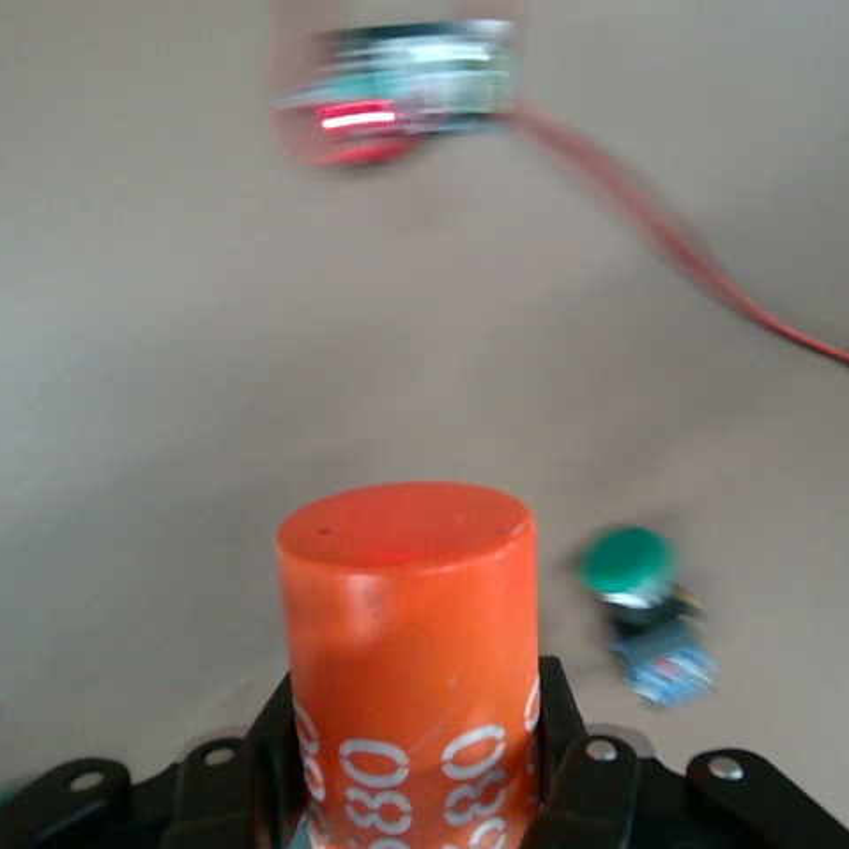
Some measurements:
Q: Tell me if the green cap at (630,558) would slide into a 20 mm opening without touching the sides. Yes or no?
A: no
Q: Which one is more distant from the lens: the green cap at (630,558) or the orange cylinder?
A: the green cap
Q: I want to know how far the green cap at (630,558) is from the orange cylinder at (409,579).
A: 206 mm
